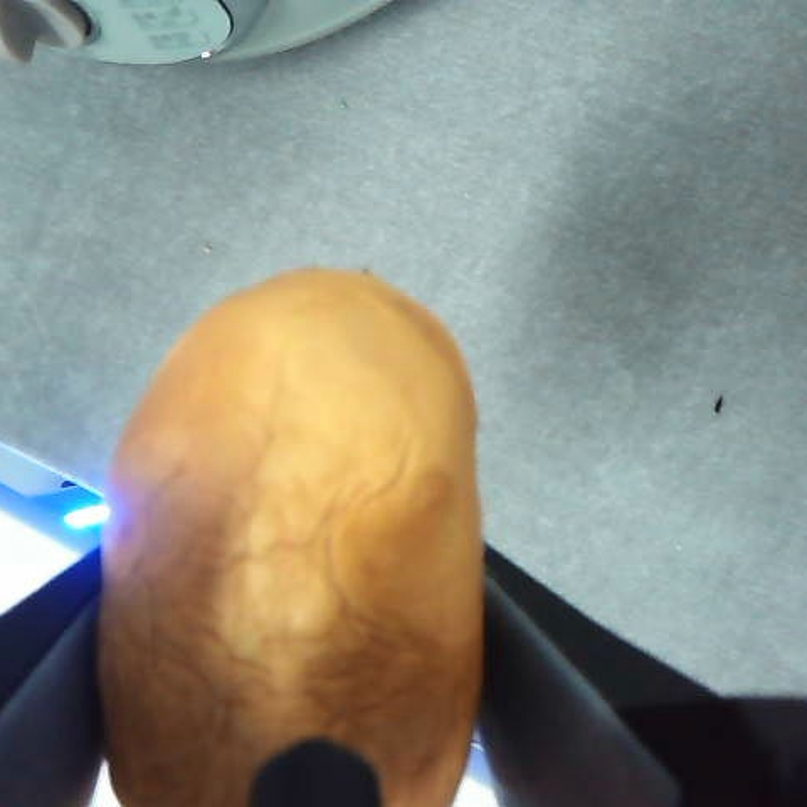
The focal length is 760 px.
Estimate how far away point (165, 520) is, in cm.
8.9
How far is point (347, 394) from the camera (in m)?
0.09
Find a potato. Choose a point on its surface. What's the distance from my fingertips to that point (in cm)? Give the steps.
Where the fingertips would meet: pixel (311, 583), depth: about 12.3 cm
Potato: pixel (295, 437), depth: about 8.7 cm
Forward = object depth - fingertip depth = 8.7 - 12.3 = -3.6 cm
Right of the fingertips: about -0.2 cm
Down from the fingertips: about -2.5 cm
Total distance = sqrt(forward^2 + right^2 + down^2) = sqrt((-3.6)^2 + (-0.2)^2 + (-2.5)^2) = 4.4 cm
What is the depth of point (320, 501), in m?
0.09
